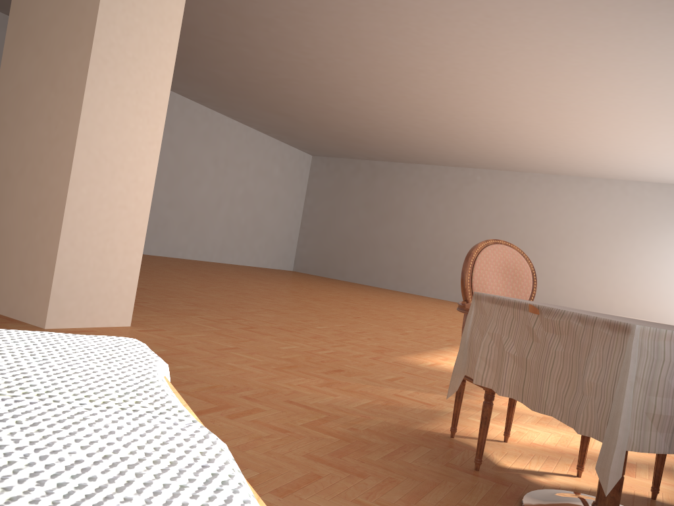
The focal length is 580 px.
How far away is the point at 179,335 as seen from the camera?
4060 mm

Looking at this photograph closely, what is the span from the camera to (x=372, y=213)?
18.8 m

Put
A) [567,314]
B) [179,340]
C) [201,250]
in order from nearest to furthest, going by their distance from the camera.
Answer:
[567,314]
[179,340]
[201,250]

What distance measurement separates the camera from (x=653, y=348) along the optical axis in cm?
142

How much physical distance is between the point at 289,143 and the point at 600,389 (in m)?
17.5

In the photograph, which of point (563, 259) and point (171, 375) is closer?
point (171, 375)

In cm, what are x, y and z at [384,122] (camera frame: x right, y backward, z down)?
(110, -1365, -321)

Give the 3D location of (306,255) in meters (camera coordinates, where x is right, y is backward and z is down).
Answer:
(-1.04, -19.80, -0.14)

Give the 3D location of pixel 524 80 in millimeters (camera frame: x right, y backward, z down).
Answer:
(2982, -9294, -2864)

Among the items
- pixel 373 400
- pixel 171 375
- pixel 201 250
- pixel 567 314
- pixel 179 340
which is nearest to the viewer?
pixel 567 314

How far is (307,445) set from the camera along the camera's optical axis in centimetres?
220

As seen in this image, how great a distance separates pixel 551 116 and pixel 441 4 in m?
4.71

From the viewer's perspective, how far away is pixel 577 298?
1570 cm

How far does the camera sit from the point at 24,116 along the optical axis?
12.3ft

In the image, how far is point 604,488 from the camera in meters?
1.39

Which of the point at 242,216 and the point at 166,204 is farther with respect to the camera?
the point at 242,216

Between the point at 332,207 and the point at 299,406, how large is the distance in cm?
1691

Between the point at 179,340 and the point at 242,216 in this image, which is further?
the point at 242,216

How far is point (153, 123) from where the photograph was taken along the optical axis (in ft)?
13.1

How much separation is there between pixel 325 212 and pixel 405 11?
40.0 ft

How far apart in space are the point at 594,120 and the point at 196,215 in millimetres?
9799

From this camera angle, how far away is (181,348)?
11.9 ft

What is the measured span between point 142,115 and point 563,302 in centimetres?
1426
